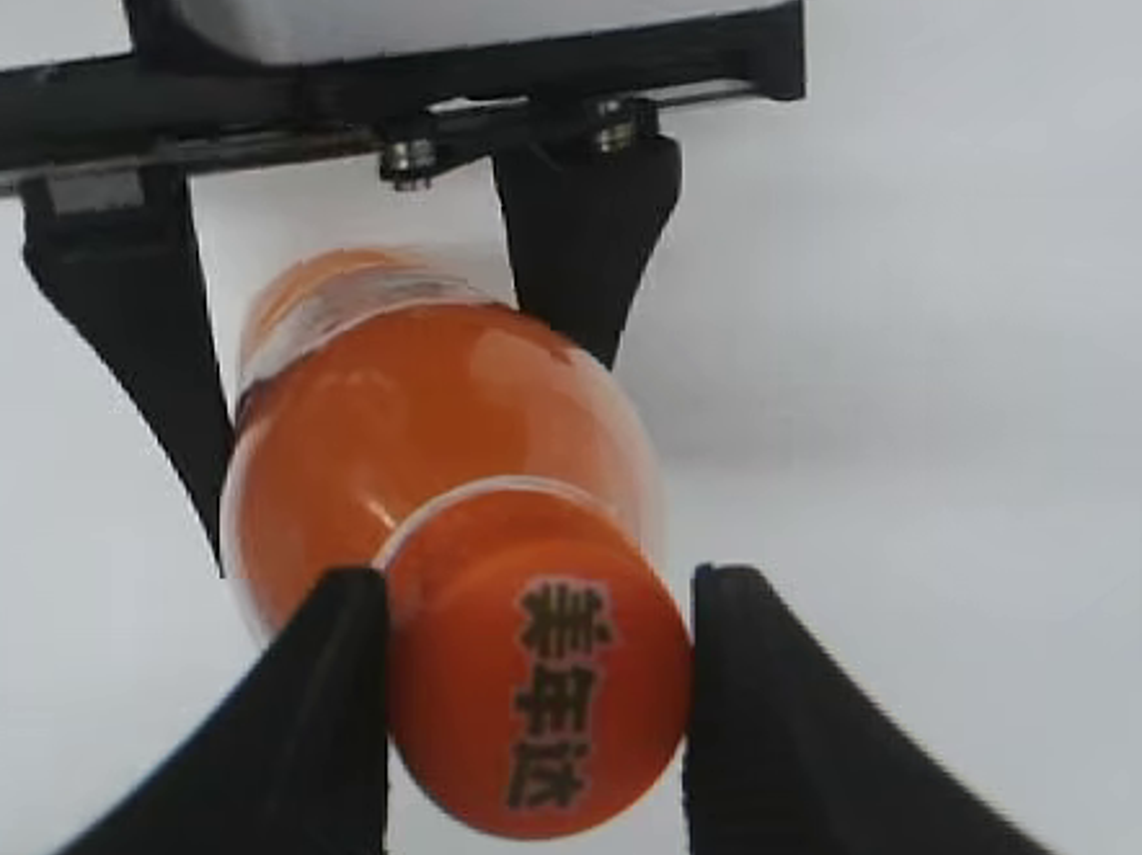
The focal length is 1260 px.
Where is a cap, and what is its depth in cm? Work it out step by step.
Pixel: (541, 662)
Opposite edges: (536, 491), (543, 837)
Size in pixels = sqrt((543 - 536)**2 + (837 - 491)**2) = 346 px
Real size ~ 3.2 cm
Depth = focal length * real size / size in pixels = 1260 * 3.2 / 346 = 11.7 cm
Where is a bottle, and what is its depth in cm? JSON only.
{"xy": [427, 435], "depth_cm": 15.2}
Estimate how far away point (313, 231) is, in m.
0.343
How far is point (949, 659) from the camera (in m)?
0.402
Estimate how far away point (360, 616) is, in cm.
10.7
